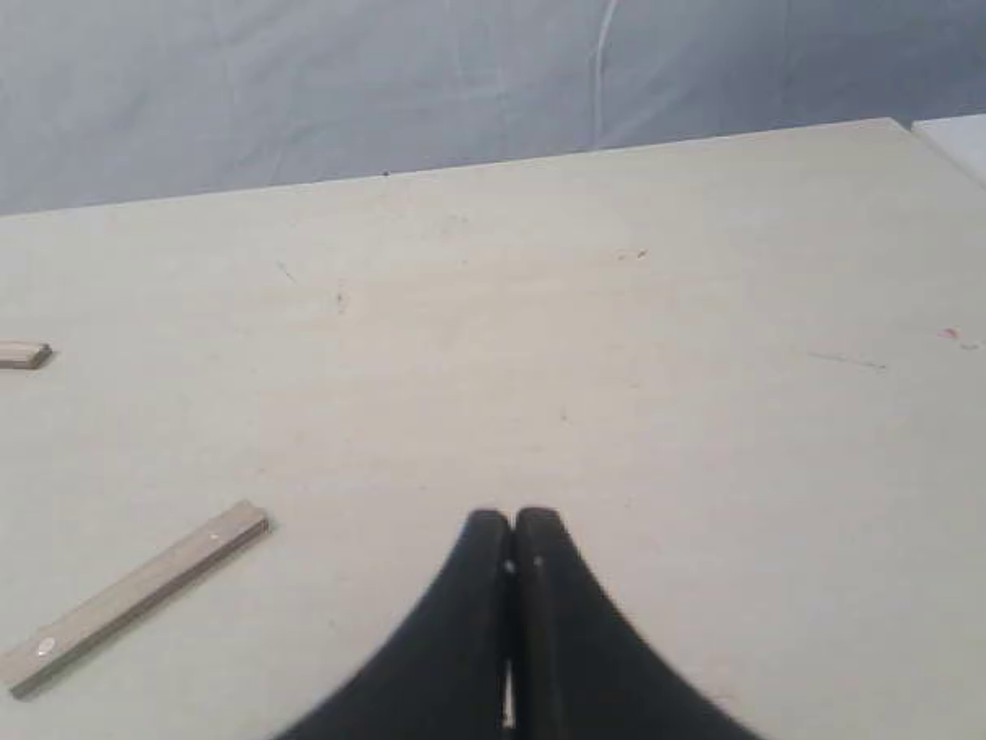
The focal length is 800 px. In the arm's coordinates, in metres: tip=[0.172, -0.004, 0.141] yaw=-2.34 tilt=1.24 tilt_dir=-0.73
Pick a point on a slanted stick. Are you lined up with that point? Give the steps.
Slanted stick: pixel (137, 596)
Spot straight below the gripper: below the picture
Gap right in the picture ≈ -0.169 m
Gap up in the picture ≈ 0.119 m
Picture right, in the arm's axes = (cos(yaw), sin(yaw)) = (cos(-2.34), sin(-2.34)) = (-0.696, -0.718)
Picture up, in the arm's axes = (-sin(yaw), cos(yaw)) = (0.718, -0.696)
Move = gap right · picture right + gap up · picture up = -0.169 · (-0.696, -0.718) + 0.119 · (0.718, -0.696) = (0.203, 0.039) m
Target = tip + move = (0.172, -0.004) + (0.203, 0.039) = (0.375, 0.035) m
Length of the move = √(0.203² + 0.039²) = 0.207 m
Lined up (within 0.02 m)? 0.207 ≥ 0.02, so no
